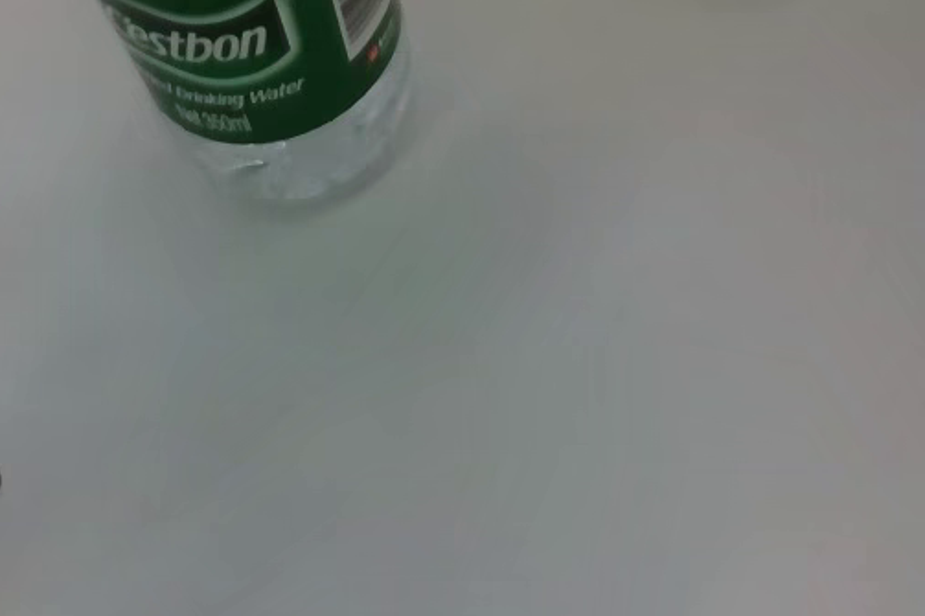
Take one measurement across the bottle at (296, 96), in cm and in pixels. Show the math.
Real size ≈ 5.8 cm
Edge pixels: (153, 96), (407, 96)
Apparent size = 407 - 153 = 254 px
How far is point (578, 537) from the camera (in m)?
0.22
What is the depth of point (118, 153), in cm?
28.1
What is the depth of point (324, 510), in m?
0.23
